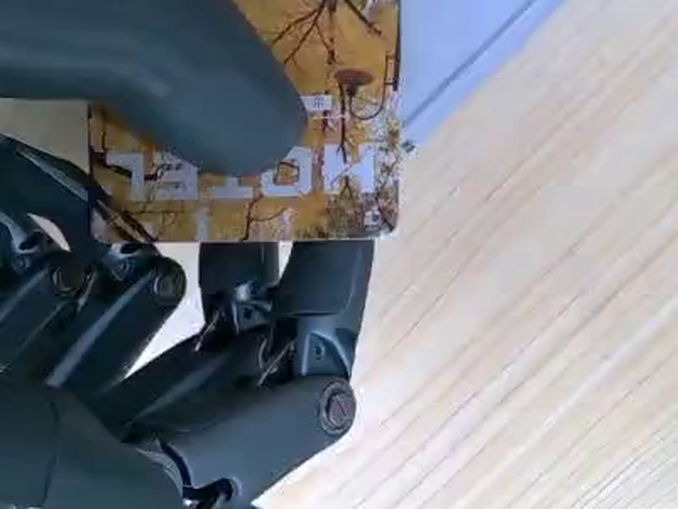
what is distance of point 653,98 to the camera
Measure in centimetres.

18.4 centimetres

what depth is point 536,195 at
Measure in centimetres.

19.1 centimetres

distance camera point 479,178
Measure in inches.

7.3 inches

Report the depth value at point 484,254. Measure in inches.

7.7 inches

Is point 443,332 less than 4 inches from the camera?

no

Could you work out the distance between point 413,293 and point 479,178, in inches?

1.4 inches

